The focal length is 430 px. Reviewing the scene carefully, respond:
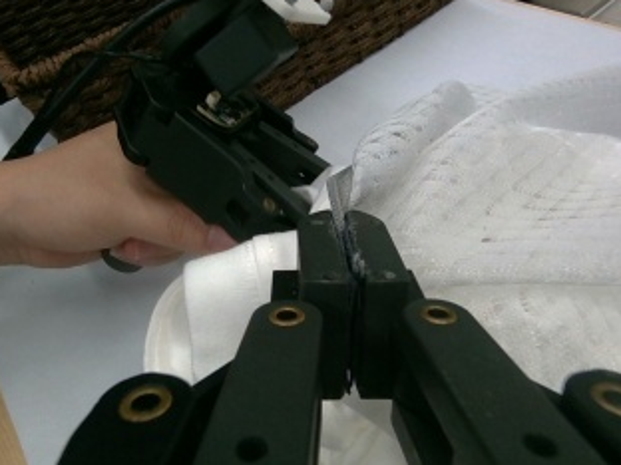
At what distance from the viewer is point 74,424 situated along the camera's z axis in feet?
0.762

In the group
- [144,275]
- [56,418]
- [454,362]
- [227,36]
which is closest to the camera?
[454,362]

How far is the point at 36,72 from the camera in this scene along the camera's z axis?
8.84 inches

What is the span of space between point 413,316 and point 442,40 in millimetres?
374

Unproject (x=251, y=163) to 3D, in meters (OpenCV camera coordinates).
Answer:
(-0.024, -0.028, 0.175)

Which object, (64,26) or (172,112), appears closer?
(172,112)

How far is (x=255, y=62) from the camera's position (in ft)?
0.518

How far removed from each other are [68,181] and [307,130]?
195 millimetres

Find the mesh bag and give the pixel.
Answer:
(538, 195)

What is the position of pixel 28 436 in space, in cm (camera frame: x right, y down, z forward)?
(-15.3, 11.1, 23.4)

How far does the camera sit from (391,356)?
3.21 inches

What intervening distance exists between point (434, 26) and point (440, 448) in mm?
410

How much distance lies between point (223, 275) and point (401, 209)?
3.34 inches

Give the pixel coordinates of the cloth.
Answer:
[219,285]

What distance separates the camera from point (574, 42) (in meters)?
0.345

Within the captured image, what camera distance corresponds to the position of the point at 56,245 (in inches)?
7.63

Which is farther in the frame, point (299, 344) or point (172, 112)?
point (172, 112)

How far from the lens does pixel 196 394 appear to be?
60 mm

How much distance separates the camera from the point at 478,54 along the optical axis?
360mm
